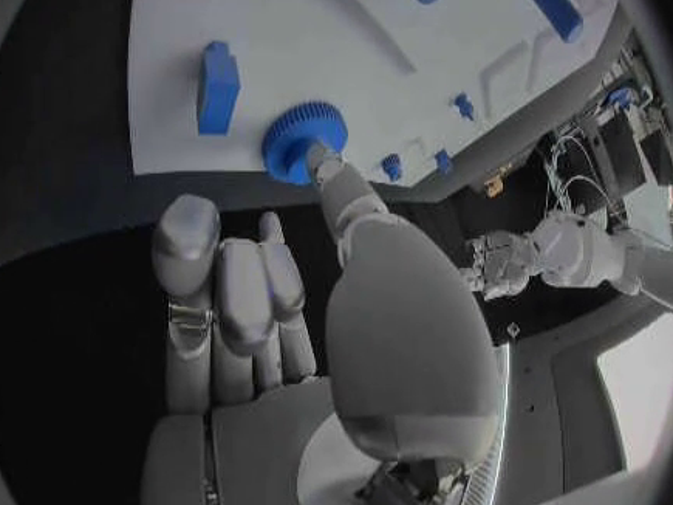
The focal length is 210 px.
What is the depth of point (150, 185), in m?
0.116
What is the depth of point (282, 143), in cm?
12.0
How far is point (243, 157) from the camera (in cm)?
13.5
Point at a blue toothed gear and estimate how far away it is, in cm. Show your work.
Pixel: (288, 140)
Edges: (270, 172), (336, 109)
Span in the image = sqrt((336 - 270)**2 + (172 - 109)**2) = 91 px
Real span ~ 5.5 cm
Depth = focal length * real span / span in the image = 210 * 5.5 / 91 = 12.7 cm
